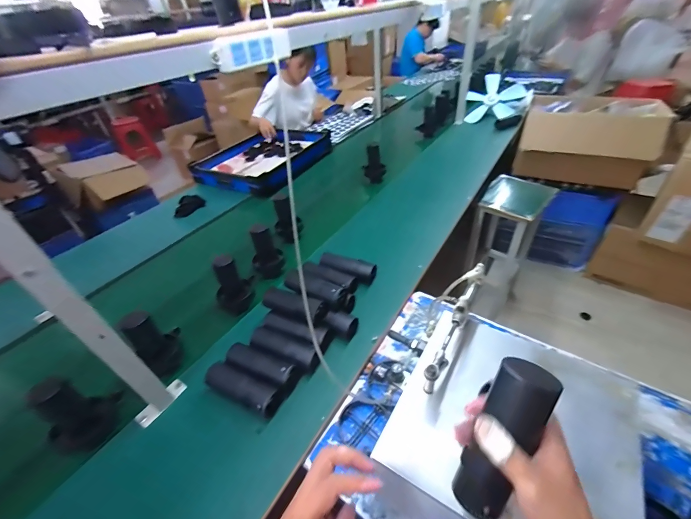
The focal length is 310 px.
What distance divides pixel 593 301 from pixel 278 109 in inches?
84.37

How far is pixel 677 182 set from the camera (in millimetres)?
1350

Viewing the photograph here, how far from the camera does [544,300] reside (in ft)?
5.709

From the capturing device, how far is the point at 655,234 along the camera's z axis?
1402 millimetres

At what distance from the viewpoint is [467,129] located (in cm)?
194.5

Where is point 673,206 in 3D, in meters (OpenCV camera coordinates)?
(1.408, -0.229, 1.338)

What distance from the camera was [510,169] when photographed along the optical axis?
1734 millimetres

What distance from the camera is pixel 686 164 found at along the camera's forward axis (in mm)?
1318

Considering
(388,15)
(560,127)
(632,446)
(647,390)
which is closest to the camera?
(632,446)

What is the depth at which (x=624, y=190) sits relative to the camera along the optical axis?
157.5 centimetres

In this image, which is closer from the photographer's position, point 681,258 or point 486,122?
point 681,258

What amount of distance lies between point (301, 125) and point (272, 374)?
6.073 feet

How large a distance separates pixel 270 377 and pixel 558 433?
496mm

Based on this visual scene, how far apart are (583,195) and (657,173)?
47.1 centimetres

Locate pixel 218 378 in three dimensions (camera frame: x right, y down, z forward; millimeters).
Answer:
(-266, 249, 652)

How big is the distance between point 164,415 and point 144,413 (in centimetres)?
4.4

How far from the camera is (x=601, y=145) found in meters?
1.513

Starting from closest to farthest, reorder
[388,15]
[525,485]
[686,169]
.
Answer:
[525,485] → [686,169] → [388,15]

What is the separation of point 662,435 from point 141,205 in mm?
2955

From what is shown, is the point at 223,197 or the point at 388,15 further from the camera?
the point at 388,15

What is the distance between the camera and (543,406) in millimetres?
295

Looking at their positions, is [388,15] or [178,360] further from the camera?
[388,15]

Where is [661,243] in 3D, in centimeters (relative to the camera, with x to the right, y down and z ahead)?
(143.2, -7.3, 141.3)
